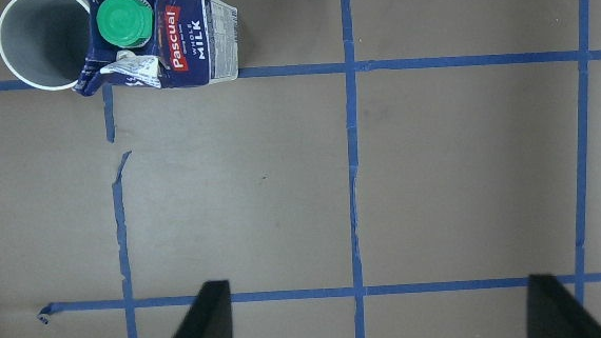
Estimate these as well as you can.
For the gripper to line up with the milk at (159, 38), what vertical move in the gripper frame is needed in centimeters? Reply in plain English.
I'd say 8.7 cm up.

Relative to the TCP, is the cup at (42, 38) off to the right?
no

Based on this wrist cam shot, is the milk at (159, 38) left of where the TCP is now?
yes

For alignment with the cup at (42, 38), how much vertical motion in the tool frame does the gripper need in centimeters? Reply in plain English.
9.2 cm up in the wrist view.

